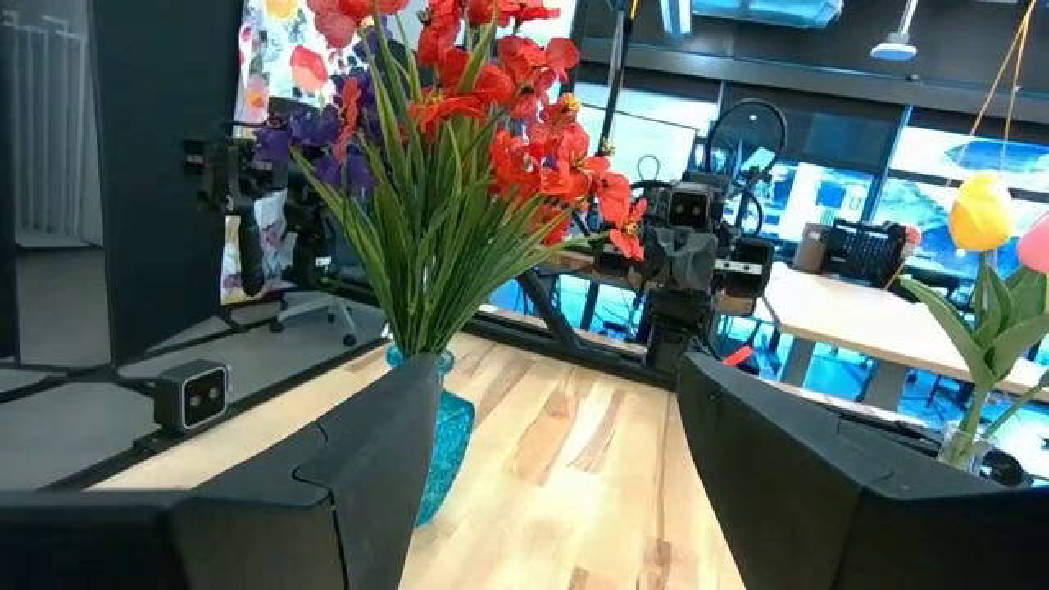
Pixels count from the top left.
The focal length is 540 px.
distance camera the blue vase
[cm] Round it. Write numbers in words. thirty-seven centimetres
longest dimension the yellow tulip seen at (980, 212)
[cm] Round it. Write numbers in words. five centimetres
distance camera the yellow tulip seen at (980, 212)
[cm] Round it. Write numbers in words. thirty-three centimetres
